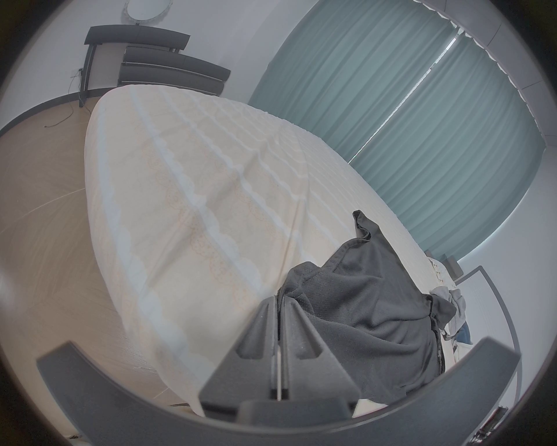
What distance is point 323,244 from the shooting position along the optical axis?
0.20 meters

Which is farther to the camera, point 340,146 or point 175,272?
point 340,146

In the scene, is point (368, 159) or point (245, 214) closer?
point (245, 214)

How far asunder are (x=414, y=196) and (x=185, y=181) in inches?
70.46

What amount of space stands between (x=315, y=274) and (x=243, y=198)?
0.12m

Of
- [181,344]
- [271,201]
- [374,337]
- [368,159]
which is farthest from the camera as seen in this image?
[368,159]

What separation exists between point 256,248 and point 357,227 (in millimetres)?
253

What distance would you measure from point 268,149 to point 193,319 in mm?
318

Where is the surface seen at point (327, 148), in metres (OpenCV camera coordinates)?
(0.353, -0.533, 0.982)

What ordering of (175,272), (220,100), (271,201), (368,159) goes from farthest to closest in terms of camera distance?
(368,159) > (220,100) > (271,201) > (175,272)

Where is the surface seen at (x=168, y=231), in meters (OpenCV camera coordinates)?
(-0.087, 0.007, 0.104)

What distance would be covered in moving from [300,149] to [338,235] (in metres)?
0.32

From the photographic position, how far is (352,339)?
105mm

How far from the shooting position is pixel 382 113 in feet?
3.49

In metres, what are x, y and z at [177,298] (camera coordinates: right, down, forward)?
(-0.067, 0.051, 0.082)

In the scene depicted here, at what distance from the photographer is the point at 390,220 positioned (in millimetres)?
679

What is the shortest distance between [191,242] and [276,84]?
226.0cm

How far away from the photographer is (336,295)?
0.451 feet

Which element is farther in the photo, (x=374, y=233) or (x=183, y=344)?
(x=374, y=233)

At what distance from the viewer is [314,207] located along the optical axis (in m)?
0.25

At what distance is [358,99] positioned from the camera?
3.704ft

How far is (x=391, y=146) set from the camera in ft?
3.74

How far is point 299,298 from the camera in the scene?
0.11 metres
